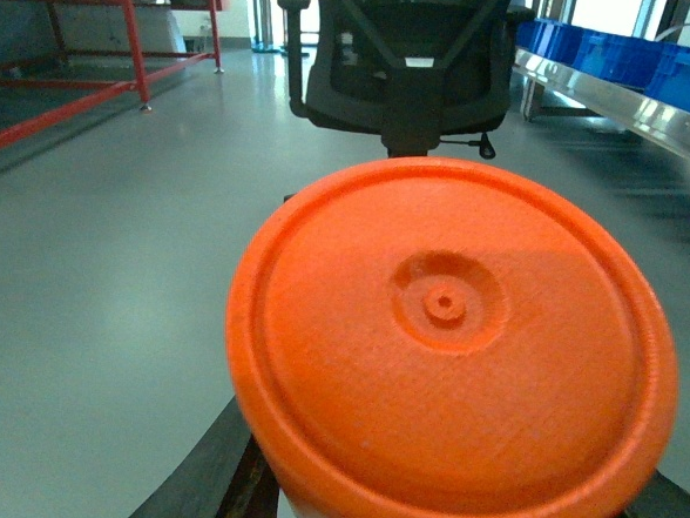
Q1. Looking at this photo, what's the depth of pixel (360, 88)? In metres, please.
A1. Approximately 1.063 m

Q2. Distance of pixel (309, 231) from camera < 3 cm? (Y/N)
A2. N

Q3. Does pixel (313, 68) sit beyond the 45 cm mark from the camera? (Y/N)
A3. Y

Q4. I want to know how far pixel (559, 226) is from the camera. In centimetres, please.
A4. Approximately 6.4 cm

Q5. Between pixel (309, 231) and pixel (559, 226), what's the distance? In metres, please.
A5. Approximately 0.034 m

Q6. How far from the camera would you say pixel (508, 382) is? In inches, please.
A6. Approximately 2.4 in

